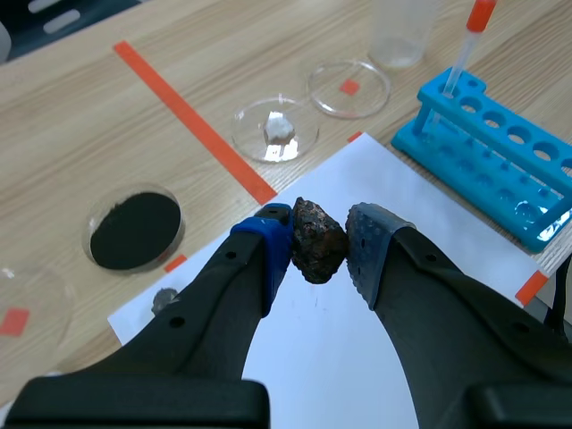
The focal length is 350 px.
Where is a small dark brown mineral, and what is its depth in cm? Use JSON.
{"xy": [320, 246], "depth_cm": 13.2}
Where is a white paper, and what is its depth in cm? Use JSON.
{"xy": [323, 355], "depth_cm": 26.0}
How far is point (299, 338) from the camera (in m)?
0.27
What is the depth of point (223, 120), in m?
0.38
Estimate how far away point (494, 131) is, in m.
0.27
